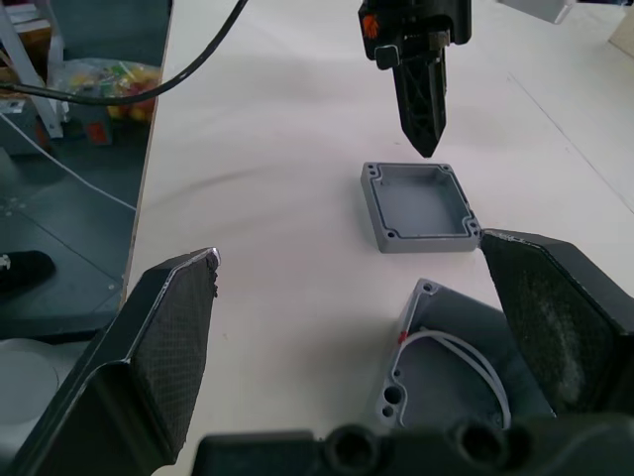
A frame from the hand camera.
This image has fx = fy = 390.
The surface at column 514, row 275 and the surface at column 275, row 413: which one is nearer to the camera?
surface at column 514, row 275
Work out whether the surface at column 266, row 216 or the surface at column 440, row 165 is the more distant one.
surface at column 440, row 165
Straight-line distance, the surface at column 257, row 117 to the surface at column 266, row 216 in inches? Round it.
4
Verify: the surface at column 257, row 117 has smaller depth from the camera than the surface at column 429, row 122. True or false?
False
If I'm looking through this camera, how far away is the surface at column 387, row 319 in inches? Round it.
9
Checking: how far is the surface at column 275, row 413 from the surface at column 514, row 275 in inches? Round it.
5
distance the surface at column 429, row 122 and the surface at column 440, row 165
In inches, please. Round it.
3
